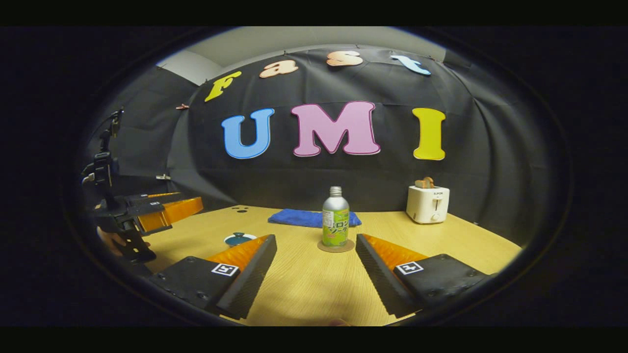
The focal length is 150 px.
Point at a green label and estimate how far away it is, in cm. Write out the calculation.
Location: (334, 217)
Edge pixels: (323, 227), (348, 227)
Size in pixels = 348 - 323 = 25 px
Real size ≈ 6.3 cm
Distance from the camera = focal length × real size / size in pixels = 150 × 6.3 / 25 = 37.8 cm
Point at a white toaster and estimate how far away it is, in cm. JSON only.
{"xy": [428, 199], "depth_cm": 42.4}
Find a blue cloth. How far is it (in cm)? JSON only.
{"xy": [295, 217], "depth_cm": 60.2}
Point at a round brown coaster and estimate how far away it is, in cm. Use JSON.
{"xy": [350, 244], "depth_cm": 38.9}
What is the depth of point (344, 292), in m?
0.191
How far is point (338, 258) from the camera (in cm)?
32.0
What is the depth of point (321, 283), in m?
0.225
